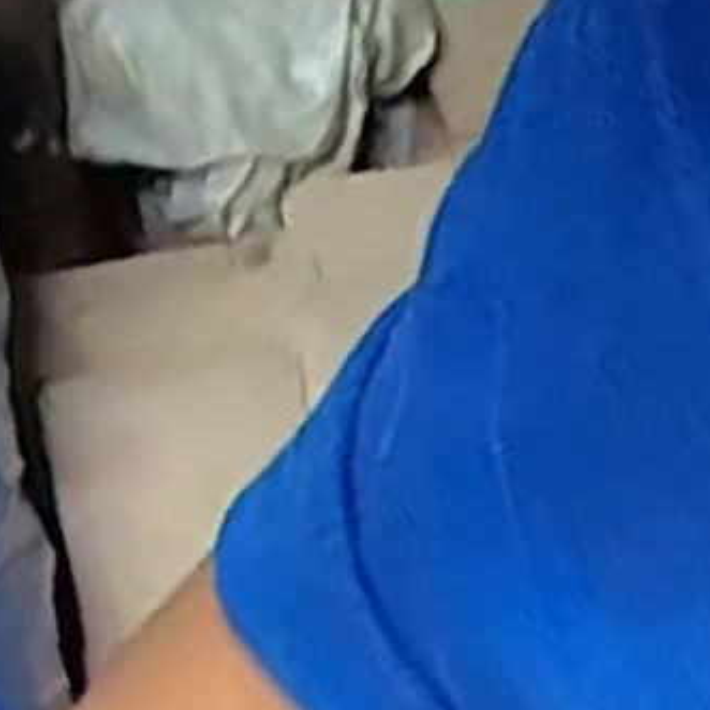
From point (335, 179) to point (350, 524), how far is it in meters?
0.449

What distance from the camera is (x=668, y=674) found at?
23.1 centimetres

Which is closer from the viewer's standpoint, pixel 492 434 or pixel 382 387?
pixel 492 434

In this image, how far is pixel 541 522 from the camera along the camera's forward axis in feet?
0.748

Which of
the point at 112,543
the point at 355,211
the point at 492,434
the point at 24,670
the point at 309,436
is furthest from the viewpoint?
the point at 355,211

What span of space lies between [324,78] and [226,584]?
0.419 metres

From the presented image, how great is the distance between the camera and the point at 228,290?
0.673m

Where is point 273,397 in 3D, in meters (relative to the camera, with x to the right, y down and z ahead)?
(-0.032, 0.017, 0.642)

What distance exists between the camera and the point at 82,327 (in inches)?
25.74

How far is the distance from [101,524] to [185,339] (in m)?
0.082

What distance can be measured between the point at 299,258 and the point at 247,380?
0.080 m

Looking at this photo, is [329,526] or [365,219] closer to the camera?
[329,526]

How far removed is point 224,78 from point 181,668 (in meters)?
0.381

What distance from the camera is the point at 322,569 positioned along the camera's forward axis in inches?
10.94

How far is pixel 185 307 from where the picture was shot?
66.1 cm

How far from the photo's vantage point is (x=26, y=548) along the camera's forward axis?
584 millimetres

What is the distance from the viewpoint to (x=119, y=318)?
0.655 metres

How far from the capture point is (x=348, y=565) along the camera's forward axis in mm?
273

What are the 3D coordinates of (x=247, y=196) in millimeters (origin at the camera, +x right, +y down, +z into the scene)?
(-44, -66, 687)

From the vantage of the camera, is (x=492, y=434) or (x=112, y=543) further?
(x=112, y=543)

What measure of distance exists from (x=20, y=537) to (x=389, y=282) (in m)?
0.203

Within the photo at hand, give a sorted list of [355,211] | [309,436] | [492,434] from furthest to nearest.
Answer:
[355,211]
[309,436]
[492,434]

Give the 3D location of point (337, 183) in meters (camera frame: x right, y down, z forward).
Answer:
(-0.007, -0.075, 0.712)
